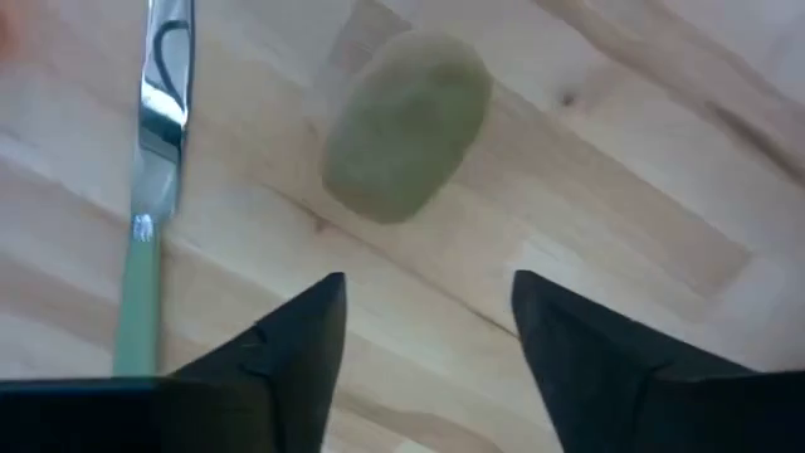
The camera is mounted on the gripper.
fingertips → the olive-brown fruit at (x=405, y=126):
0.070 meters
